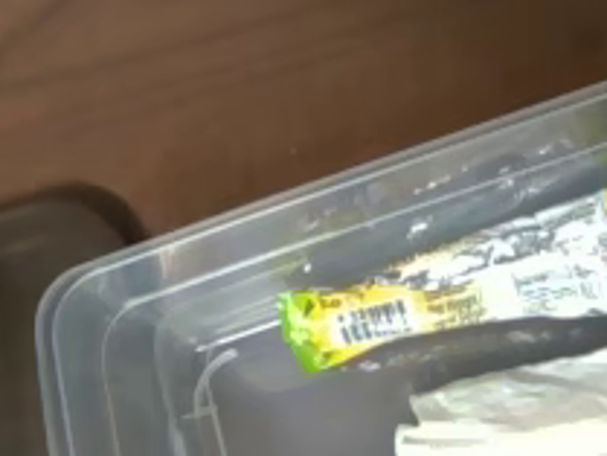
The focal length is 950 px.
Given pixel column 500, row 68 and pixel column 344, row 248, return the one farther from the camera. pixel column 500, row 68
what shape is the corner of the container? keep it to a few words rounded
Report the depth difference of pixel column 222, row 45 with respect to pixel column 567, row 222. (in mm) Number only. 109
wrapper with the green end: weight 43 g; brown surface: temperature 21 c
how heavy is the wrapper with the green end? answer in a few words 43 g
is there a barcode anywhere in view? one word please yes
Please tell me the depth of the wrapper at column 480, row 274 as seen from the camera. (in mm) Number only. 342
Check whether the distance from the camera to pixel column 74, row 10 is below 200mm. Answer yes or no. No
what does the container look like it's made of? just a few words clear plastic
